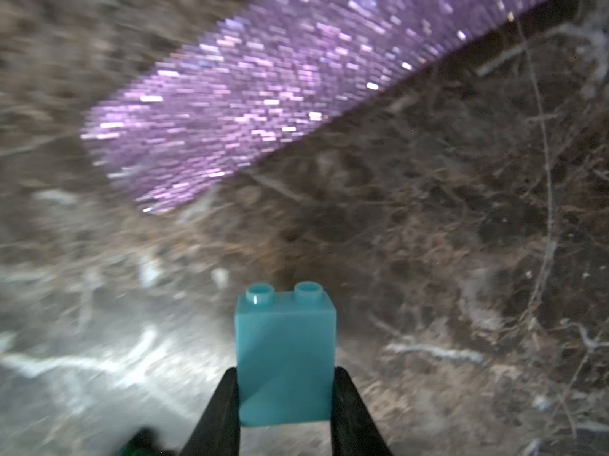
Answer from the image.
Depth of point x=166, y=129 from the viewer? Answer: Point x=166, y=129 sits about 0.070 metres away.
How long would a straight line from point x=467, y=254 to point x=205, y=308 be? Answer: It comes to 0.122 metres.
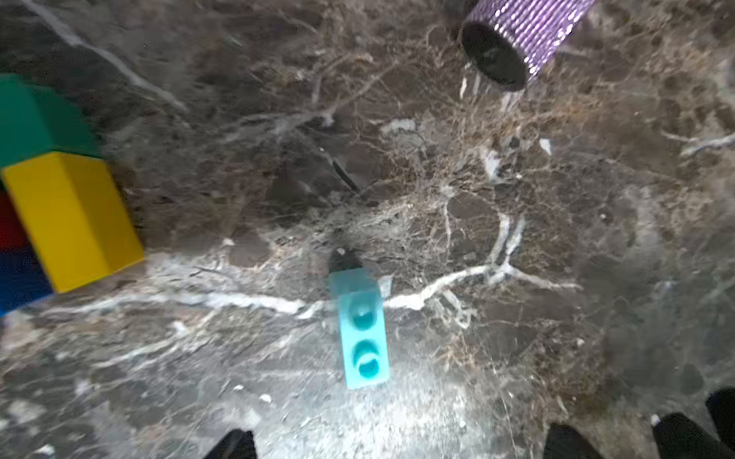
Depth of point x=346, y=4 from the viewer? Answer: Point x=346, y=4 sits about 0.167 metres away.
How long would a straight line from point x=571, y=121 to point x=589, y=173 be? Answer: It comes to 0.027 metres.
